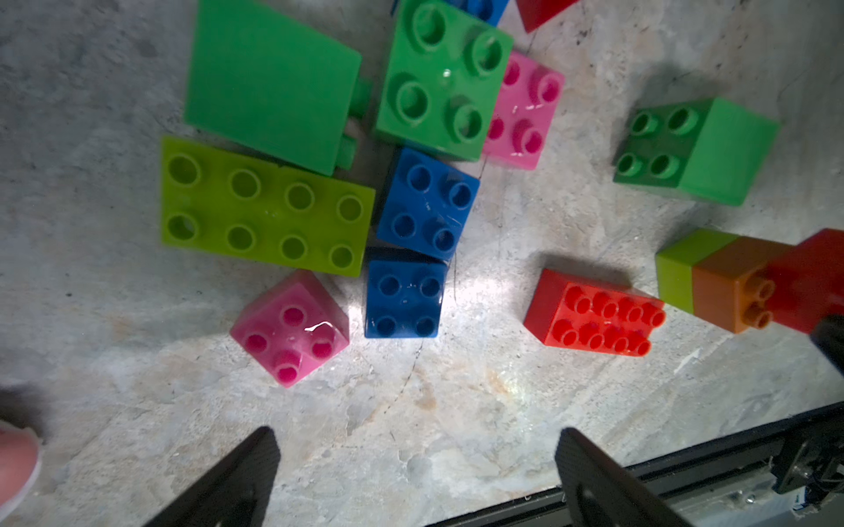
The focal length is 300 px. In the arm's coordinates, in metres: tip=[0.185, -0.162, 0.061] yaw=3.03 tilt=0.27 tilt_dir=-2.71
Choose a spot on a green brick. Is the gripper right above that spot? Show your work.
Green brick: at (244, 207)
Going straight down, the gripper lands at: (391, 340)
Gap right in the image ≈ -0.048 m
Gap up in the image ≈ 0.065 m
Image right, in the arm's axes = (cos(yaw), sin(yaw)) = (cos(3.03), sin(3.03)) = (-0.994, 0.111)
Image up, in the arm's axes = (-sin(yaw), cos(yaw)) = (-0.111, -0.994)
Move = gap right * image right + gap up * image up = -0.048 * (-0.994, 0.111) + 0.065 * (-0.111, -0.994) = (0.040, -0.070) m
New position = tip + move = (0.185, -0.162) + (0.040, -0.070) = (0.225, -0.232) m
Length of the move = sqrt(0.040^2 + (-0.070)^2) = 0.081 m
Lined up (within 0.02 m)? 0.081 >= 0.02, so no
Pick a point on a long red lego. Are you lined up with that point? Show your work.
Long red lego: at (590, 315)
Going straight down, the gripper lands at: (391, 340)
Gap right in the image ≈ 0.099 m
Gap up in the image ≈ 0.009 m
Image right, in the arm's axes = (cos(yaw), sin(yaw)) = (cos(3.03), sin(3.03)) = (-0.994, 0.111)
Image up, in the arm's axes = (-sin(yaw), cos(yaw)) = (-0.111, -0.994)
Move = gap right * image right + gap up * image up = 0.099 * (-0.994, 0.111) + 0.009 * (-0.111, -0.994) = (-0.099, 0.002) m
New position = tip + move = (0.185, -0.162) + (-0.099, 0.002) = (0.086, -0.160) m
Length of the move = sqrt((-0.099)^2 + 0.002^2) = 0.099 m
Lined up (within 0.02 m)? 0.099 >= 0.02, so no
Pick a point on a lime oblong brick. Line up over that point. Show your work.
Lime oblong brick: at (704, 242)
Going straight down, the gripper lands at: (391, 340)
Gap right in the image ≈ 0.172 m
Gap up in the image ≈ 0.037 m
Image right, in the arm's axes = (cos(yaw), sin(yaw)) = (cos(3.03), sin(3.03)) = (-0.994, 0.111)
Image up, in the arm's axes = (-sin(yaw), cos(yaw)) = (-0.111, -0.994)
Move = gap right * image right + gap up * image up = 0.172 * (-0.994, 0.111) + 0.037 * (-0.111, -0.994) = (-0.175, -0.018) m
New position = tip + move = (0.185, -0.162) + (-0.175, -0.018) = (0.010, -0.180) m
Length of the move = sqrt((-0.175)^2 + (-0.018)^2) = 0.176 m
Lined up already (within 0.02 m)? 0.176 >= 0.02, so no
